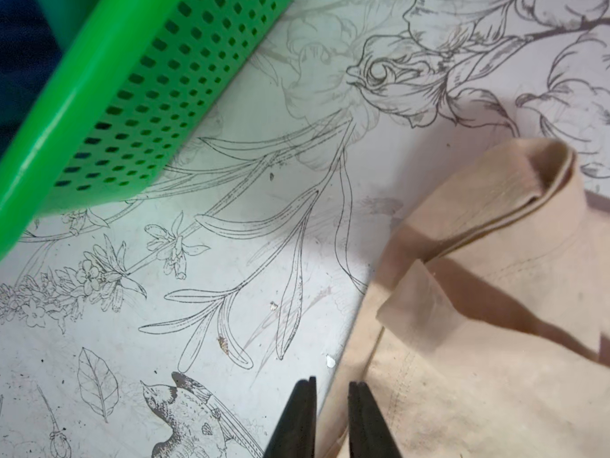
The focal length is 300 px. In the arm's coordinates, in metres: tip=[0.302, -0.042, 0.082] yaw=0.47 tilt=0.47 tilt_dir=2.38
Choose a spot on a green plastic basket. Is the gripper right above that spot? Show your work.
Green plastic basket: pixel (167, 48)
Going straight down, the gripper lands at: (355, 322)
Error right in the image ≈ -0.064 m
Error up in the image ≈ 0.113 m
Image right, in the arm's axes = (cos(yaw), sin(yaw)) = (cos(0.47), sin(0.47)) = (0.892, 0.453)
Image up, in the arm's axes = (-sin(yaw), cos(yaw)) = (-0.453, 0.892)
Move = error right * image right + error up * image up = -0.064 * (0.892, 0.453) + 0.113 * (-0.453, 0.892) = (-0.108, 0.072) m
Target = tip + move = (0.302, -0.042) + (-0.108, 0.072) = (0.194, 0.030) m
Distance to move = sqrt((-0.108)^2 + 0.072^2) = 0.130 m
Lined up (within 0.02 m)? 0.130 >= 0.02, so no
